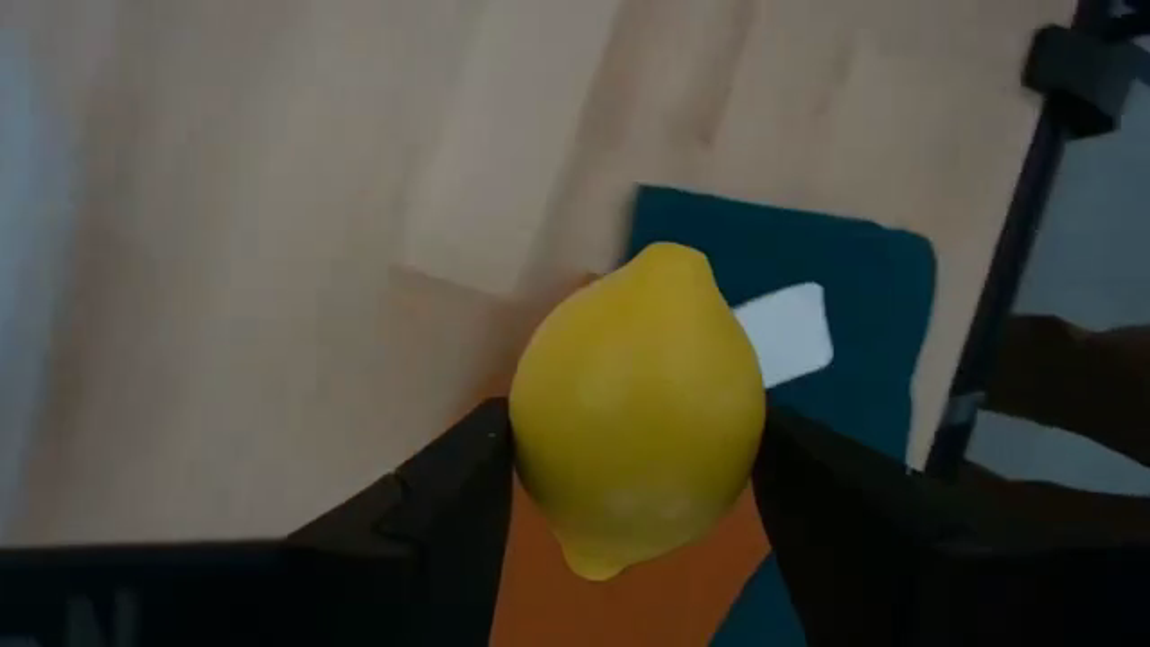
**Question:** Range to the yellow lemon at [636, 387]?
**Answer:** Roughly 8.6 cm.

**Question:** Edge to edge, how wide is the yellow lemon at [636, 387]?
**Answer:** Something like 4.2 cm.

